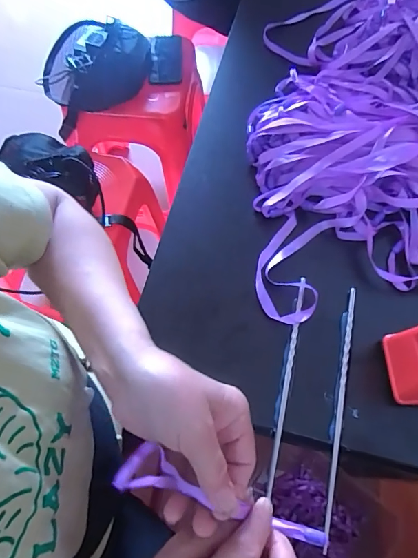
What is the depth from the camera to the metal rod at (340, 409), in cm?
34.8
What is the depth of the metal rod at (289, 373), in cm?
35.7
